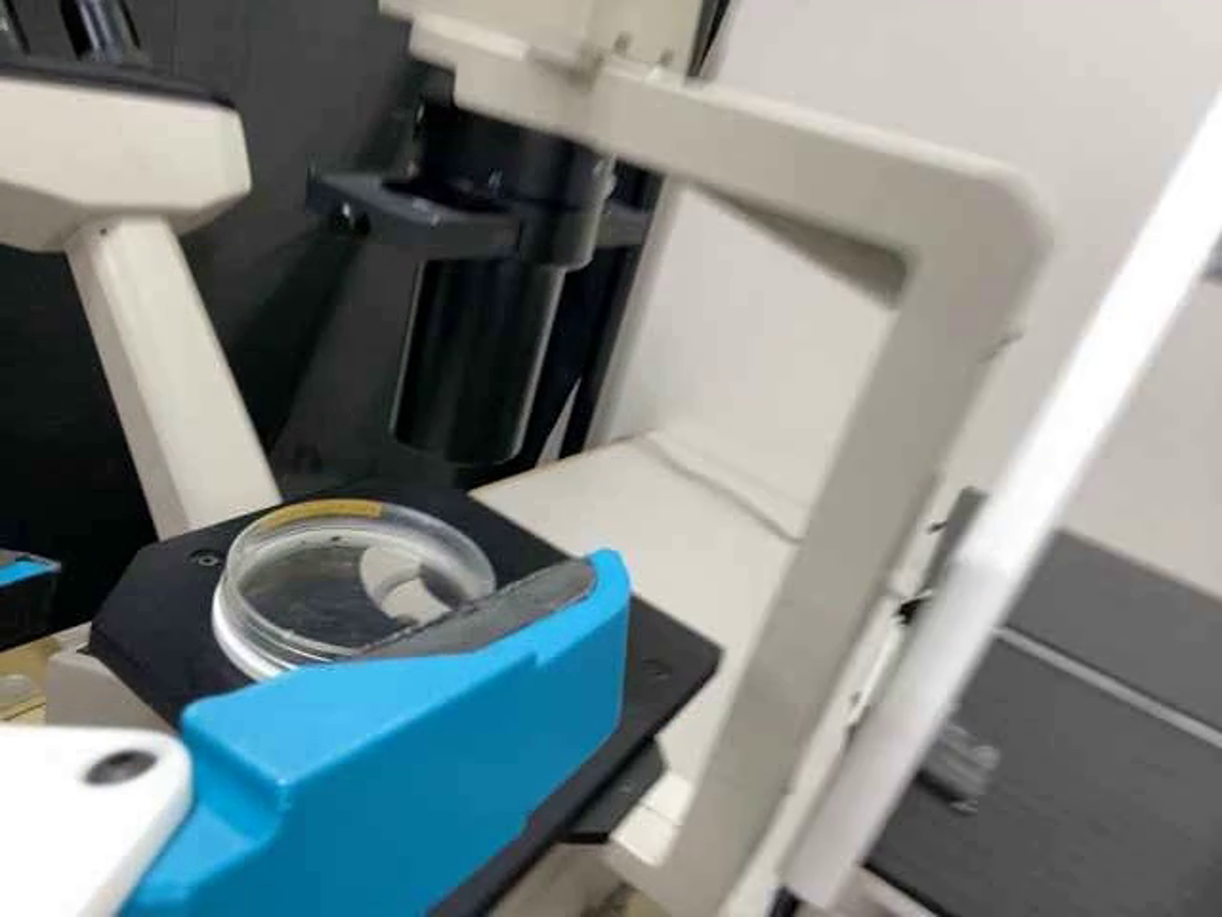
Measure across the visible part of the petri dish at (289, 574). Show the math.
Physical size ≈ 8.9 cm
Edges: (210, 614), (463, 534)
Size in pixels = √((463 − 210)² + (614 − 534)²) = 265 px
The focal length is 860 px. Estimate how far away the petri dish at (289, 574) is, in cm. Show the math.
Distance from the camera = focal length × physical size ÷ size in pixels = 860 × 8.9 ÷ 265 = 28.9 cm
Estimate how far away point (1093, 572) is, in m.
0.61
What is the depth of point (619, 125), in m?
0.24
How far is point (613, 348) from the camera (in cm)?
102.6
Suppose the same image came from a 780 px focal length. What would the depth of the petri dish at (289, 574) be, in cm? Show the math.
Distance from the camera = focal length × physical size ÷ size in pixels = 780 × 8.9 ÷ 265 = 26.2 cm
